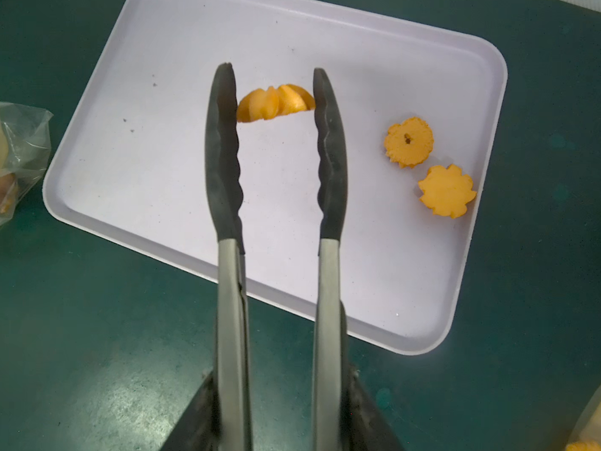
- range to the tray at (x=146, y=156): 27.9 cm
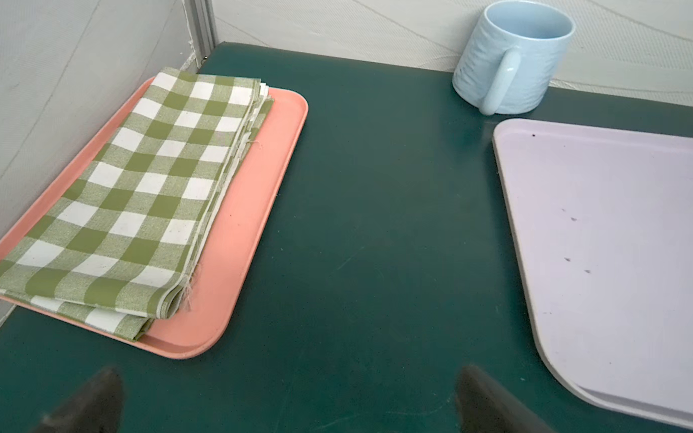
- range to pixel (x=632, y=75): 46.4 cm
